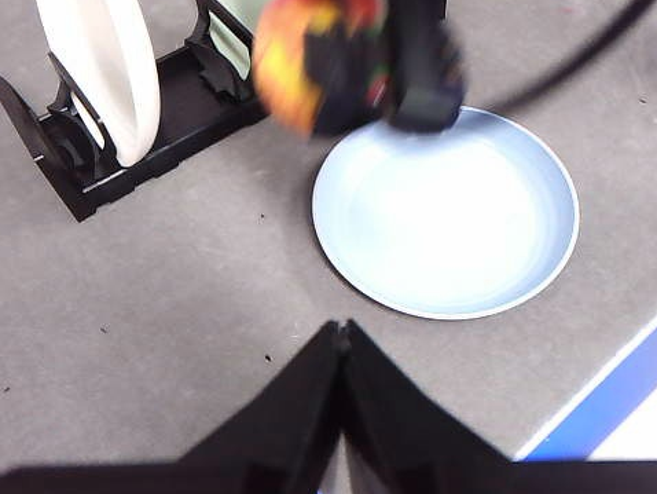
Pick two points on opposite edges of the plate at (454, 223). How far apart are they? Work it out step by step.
Actual span ≈ 19.8 cm
Edges: (317, 237), (575, 195)
Span in pixels = √((575 - 317)² + (237 - 195)²) = 261 px
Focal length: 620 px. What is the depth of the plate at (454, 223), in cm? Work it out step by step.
Depth = focal length × actual span / span in pixels = 620 × 19.8 / 261 = 47.0 cm
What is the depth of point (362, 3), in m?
0.282
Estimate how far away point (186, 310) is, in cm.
46.1
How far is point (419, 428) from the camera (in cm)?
8.5
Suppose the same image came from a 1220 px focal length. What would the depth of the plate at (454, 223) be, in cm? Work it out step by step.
Depth = focal length × actual span / span in pixels = 1220 × 19.8 / 261 = 92.6 cm
